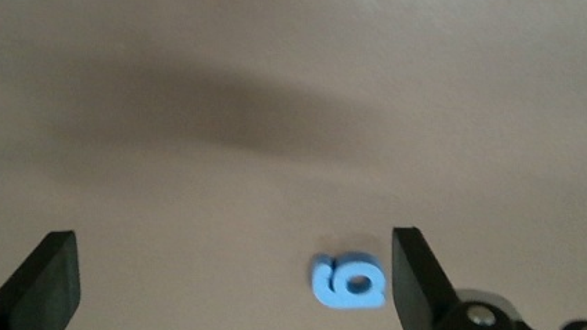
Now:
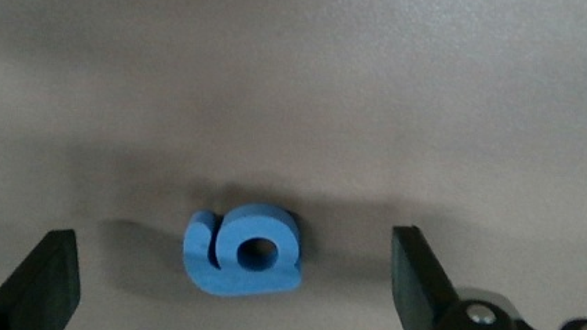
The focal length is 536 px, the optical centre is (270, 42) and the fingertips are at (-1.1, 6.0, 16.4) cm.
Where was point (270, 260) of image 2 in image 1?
[367, 288]
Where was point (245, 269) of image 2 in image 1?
[350, 293]
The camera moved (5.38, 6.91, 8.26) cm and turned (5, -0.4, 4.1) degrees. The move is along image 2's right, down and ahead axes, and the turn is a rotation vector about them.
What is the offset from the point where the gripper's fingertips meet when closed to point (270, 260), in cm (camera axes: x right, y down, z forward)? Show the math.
Same point in image 1: (367, 288)
Lens distortion: small
Corrected for the turn = (367, 288) rotated by (-5, 0.4, -4.1) degrees = (395, 339)
Disparity in x = 395 − 270 = 125 px
Pixels from centre = 395 − 270 = 125 px
Depth = (focal length × move right − pixels from centre × move ahead) ÷ disparity = (536 × 5.38 − 125 × 8.26) ÷ 125 = (2883.68 − 1032.5) ÷ 125 = 1851.18 ÷ 125 = 14.8 cm
Right of the camera = (x − centre x) × depth ÷ focal length = (270 − 270) × 14.8 ÷ 536 = 0.0 cm
Down from the camera = (y − centre y) × depth ÷ focal length = (260 − 42) × 14.8 ÷ 536 = 6.0 cm
From the fingertips = (right, down, depth) − fingertips = (0.0, 6.0, 14.8) − (-1.1, 6.0, 16.4) = (1.1, 0.0, -1.6) cm
Would the fingertips close on that exact spot? yes
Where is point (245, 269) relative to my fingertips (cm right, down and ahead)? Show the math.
Same point in image 1: (350, 293)
Lens distortion: small
Corrected for the turn = (350, 293) rotated by (-5, 0.4, -4.1) degrees = (378, 346)
Disparity in x = 378 − 245 = 133 px
Pixels from centre = 378 − 270 = 108 px
Depth = (focal length × move right − pixels from centre × move ahead) ÷ disparity = (536 × 5.38 − 108 × 8.26) ÷ 133 = (2883.68 − 892.08) ÷ 133 = 1991.6 ÷ 133 = 15.0 cm
Right of the camera = (x − centre x) × depth ÷ focal length = (245 − 270) × 15.0 ÷ 536 = -0.7 cm
Down from the camera = (y − centre y) × depth ÷ focal length = (269 − 42) × 15.0 ÷ 536 = 6.4 cm
From the fingertips = (right, down, depth) − fingertips = (-0.7, 6.4, 15.0) − (-1.1, 6.0, 16.4) = (0.4, 0.4, -1.4) cm
Would the fingertips close on that exact spot? yes
